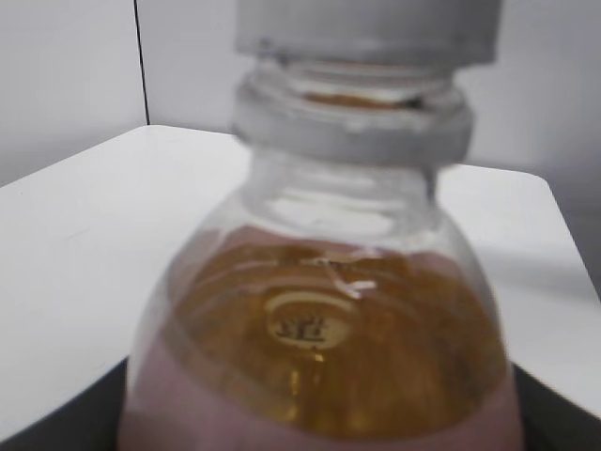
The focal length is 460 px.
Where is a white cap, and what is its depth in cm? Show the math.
Position in the image: (366, 33)
Endpoints: (236, 34), (497, 34)
Size in pixels = 497 − 236 = 261 px
True size ≈ 33.1 cm
Distance from the camera = focal length × true size ÷ size in pixels = 460 × 33.1 ÷ 261 = 58.3 cm
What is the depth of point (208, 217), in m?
0.45
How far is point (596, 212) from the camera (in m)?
0.61
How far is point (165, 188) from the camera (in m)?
0.51
